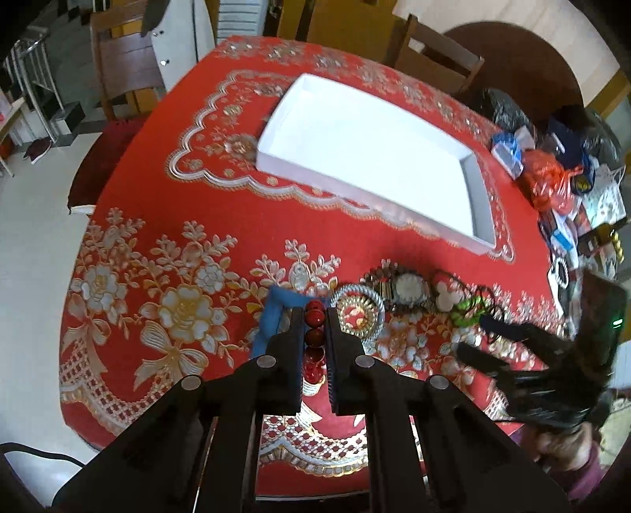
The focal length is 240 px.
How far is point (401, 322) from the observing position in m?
0.24

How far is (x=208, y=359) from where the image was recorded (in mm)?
183

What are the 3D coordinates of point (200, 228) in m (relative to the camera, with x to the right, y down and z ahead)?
(-0.110, -0.029, 0.221)

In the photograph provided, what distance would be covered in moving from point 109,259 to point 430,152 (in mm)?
484

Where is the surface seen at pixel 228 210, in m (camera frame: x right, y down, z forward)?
(-0.086, -0.049, 0.235)

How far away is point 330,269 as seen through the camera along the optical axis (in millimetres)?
239

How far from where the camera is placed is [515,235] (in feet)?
1.19

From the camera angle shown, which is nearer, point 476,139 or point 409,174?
point 409,174

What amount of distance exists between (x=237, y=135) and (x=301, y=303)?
0.744 feet

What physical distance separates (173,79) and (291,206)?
0.79 metres

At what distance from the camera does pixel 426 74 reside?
27.98 inches

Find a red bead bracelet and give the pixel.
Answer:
(314, 318)

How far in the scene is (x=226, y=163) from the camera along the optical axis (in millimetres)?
254

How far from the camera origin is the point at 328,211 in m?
0.26

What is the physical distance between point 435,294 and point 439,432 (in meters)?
0.24

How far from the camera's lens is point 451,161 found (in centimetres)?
37.2

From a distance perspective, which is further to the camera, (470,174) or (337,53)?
(337,53)

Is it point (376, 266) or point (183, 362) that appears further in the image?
point (376, 266)
